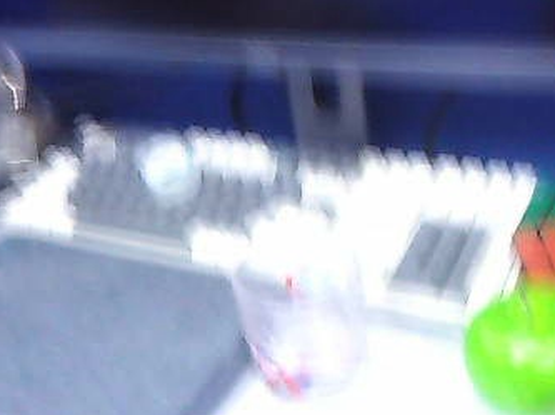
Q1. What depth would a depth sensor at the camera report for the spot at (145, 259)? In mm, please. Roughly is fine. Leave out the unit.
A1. 587

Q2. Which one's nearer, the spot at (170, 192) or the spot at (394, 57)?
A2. spot at (394, 57)

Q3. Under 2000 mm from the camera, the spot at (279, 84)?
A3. yep

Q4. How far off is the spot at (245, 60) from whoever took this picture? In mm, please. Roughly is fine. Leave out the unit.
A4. 518

